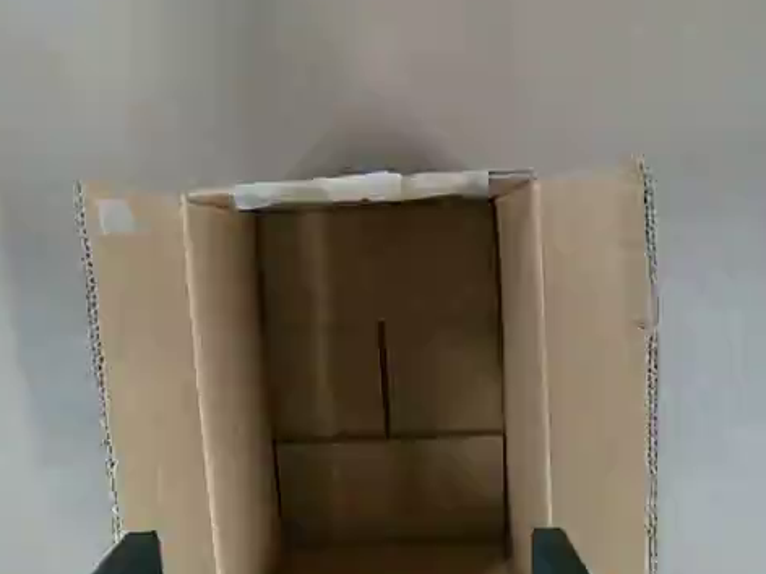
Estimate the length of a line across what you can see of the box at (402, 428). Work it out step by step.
Real size ≈ 30.7 cm
Edges: (108, 442), (652, 418)
Apparent size = sqrt((652 - 108)^2 + (442 - 418)^2) = 545 px
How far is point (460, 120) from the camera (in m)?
0.58
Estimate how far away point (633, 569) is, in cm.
37.7
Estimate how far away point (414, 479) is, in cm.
62.6
